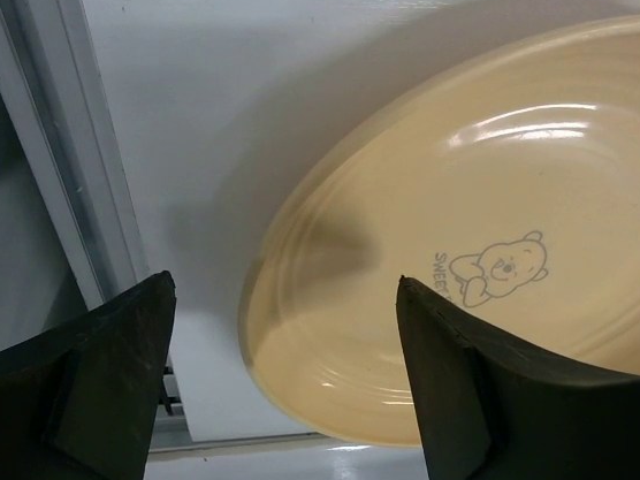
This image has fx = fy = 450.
Q1. Checking: how far is the surface at x=486, y=436 from my camera right now?
A1. Around 0.080 metres.

Q2. Checking: how far is the surface at x=630, y=130 from my camera right now?
A2. Around 0.142 metres.

Q3. Checking: how far is the surface at x=343, y=367 from my camera right now?
A3. Around 0.195 metres.

Q4. Checking: how far is the surface at x=213, y=345 from my camera right now?
A4. Around 0.190 metres.

Q5. Checking: how far is the surface at x=414, y=380 from my camera right now?
A5. Around 0.129 metres.

Q6. Checking: how far is the surface at x=204, y=296 from my camera right now?
A6. Around 0.170 metres.

Q7. The surface at x=565, y=272 is how far from the camera?
A7. Roughly 0.184 metres from the viewpoint.

